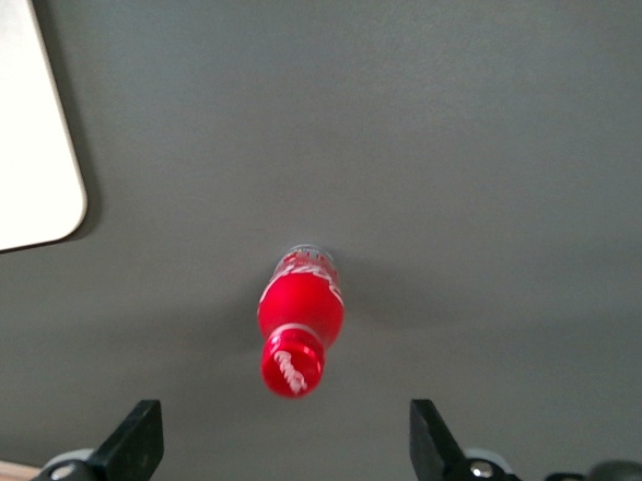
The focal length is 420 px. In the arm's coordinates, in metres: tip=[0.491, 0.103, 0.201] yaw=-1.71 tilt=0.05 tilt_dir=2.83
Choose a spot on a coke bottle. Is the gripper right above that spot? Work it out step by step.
Coke bottle: pixel (301, 306)
Spot straight below the gripper: (283, 391)
Error right in the image ≈ 0.007 m
Error up in the image ≈ 0.023 m
Image right, in the arm's axes = (cos(yaw), sin(yaw)) = (cos(-1.71), sin(-1.71)) = (-0.139, -0.990)
Image up, in the arm's axes = (-sin(yaw), cos(yaw)) = (0.990, -0.139)
Move = error right × image right + error up × image up = 0.007 × (-0.139, -0.990) + 0.023 × (0.990, -0.139) = (0.022, -0.010) m
New position = tip + move = (0.491, 0.103) + (0.022, -0.010) = (0.513, 0.093) m
Distance to move = √(0.022² + (-0.010)²) = 0.024 m
Lined up (within 0.02 m)? 0.024 ≥ 0.02, so no
